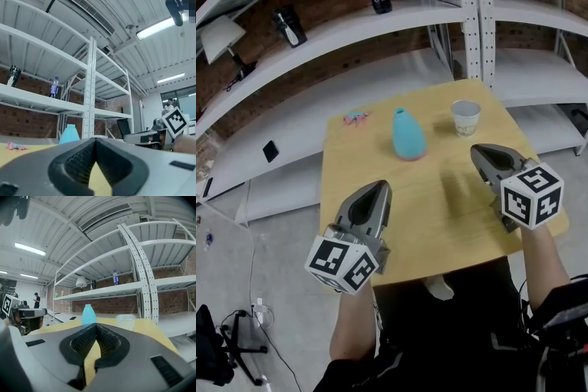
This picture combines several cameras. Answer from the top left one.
A straight line from the spot at (54, 72) to the container located at (70, 134) would be 2.9 ft long.
The camera is separated from the container located at (70, 134) by 0.8 ft.
Depth comparison of the spot at (23, 74) and the spot at (114, 131): the farther is the spot at (114, 131).
The vector from the spot at (114, 131) to the spot at (154, 37) has a length of 8.7 ft.
The additional distance from the camera to the spot at (109, 55), beyond the spot at (54, 72), is 3.9 ft.
Of the spot at (154, 37) and the spot at (145, 78), nearest the camera position is the spot at (154, 37).
Looking through the camera, the spot at (39, 57) is about 2.1 ft away.
